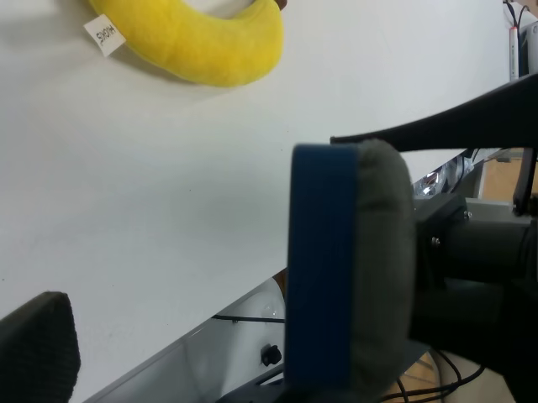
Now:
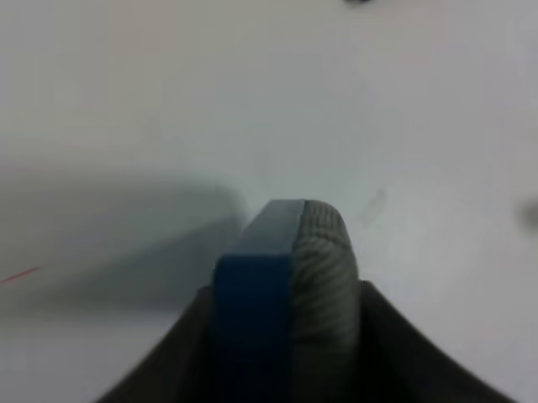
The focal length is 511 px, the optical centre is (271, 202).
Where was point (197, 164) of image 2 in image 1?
out of view
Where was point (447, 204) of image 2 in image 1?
out of view
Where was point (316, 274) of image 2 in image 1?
moved
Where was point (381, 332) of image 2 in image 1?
on the gripper
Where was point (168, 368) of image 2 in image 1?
on the gripper
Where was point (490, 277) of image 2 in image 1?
out of view
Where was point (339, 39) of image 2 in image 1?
out of view
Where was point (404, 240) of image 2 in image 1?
out of view
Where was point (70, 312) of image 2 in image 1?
out of view
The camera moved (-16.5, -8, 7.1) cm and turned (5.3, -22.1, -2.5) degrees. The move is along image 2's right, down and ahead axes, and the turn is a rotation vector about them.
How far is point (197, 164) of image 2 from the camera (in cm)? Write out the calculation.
Match in image 1: out of view, so can't triangulate
Depth ≈ 20.8 cm
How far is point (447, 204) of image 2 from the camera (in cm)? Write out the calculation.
Match in image 1: out of view, so can't triangulate
Depth ≈ 25.6 cm
